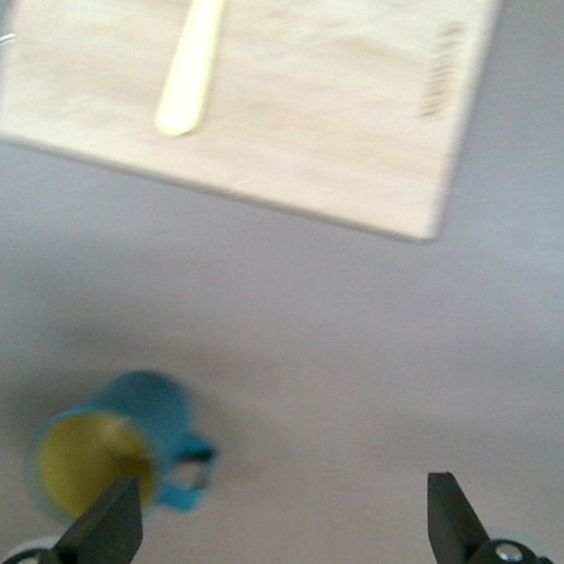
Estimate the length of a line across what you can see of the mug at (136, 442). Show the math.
Actual size ≈ 12.5 cm
Opposite edges: (31, 451), (203, 437)
Size in the image = √((203 - 31)² + (451 - 437)²) = 173 px
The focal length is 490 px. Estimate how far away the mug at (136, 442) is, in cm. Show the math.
Depth = focal length × actual size / size in the image = 490 × 12.5 / 173 = 35.4 cm
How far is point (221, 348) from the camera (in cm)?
38.8
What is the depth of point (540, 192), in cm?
37.8
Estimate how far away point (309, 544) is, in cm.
41.6
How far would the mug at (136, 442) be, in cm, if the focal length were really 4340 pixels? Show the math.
Depth = focal length × actual size / size in the image = 4340 × 12.5 / 173 = 313.6 cm
